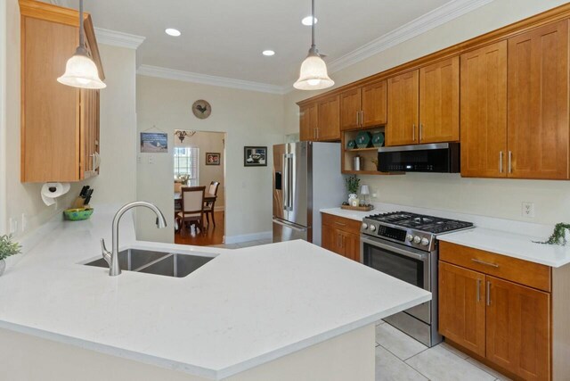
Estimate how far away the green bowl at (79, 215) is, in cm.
292.0
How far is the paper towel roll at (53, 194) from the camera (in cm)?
220.9
